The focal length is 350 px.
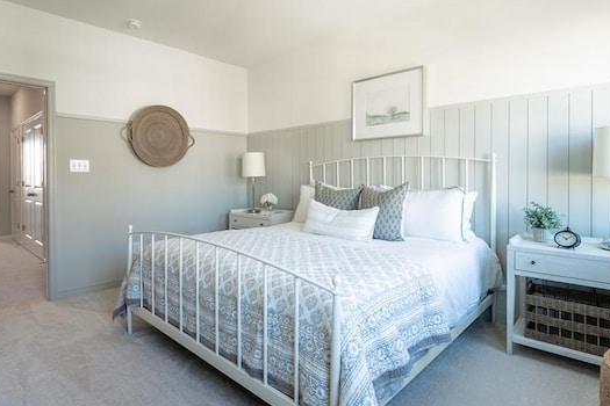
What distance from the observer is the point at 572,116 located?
2364mm

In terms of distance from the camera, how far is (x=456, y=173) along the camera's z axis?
9.51 feet

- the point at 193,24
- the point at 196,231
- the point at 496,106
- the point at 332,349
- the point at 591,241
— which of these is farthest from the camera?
the point at 196,231

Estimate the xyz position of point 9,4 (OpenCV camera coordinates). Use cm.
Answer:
(-251, -169, 283)

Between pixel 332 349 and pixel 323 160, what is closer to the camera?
pixel 332 349

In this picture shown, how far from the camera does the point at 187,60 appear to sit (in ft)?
13.1

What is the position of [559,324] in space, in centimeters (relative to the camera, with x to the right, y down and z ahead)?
(149, 71, 208)

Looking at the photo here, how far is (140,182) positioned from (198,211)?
0.78 metres

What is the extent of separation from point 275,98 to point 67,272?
9.51 ft

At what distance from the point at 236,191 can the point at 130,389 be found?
3.00m

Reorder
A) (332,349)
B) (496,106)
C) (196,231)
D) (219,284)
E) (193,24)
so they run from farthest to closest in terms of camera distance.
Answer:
(196,231) → (193,24) → (496,106) → (219,284) → (332,349)

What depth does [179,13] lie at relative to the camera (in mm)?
3045

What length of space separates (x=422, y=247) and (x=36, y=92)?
5.61m

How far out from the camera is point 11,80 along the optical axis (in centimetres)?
288

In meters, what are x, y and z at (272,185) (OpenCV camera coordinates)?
(-0.42, -0.23, 4.40)

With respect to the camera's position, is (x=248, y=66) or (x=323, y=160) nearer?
(x=323, y=160)

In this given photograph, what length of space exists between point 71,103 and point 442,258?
3463 mm

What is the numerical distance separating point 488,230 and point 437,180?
0.56 meters

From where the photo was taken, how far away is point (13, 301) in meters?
3.13

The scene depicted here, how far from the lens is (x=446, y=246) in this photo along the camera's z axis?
91.0 inches

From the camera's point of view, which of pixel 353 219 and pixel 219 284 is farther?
pixel 353 219

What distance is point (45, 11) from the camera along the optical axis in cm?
298

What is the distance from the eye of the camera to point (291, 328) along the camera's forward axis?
1.42 m
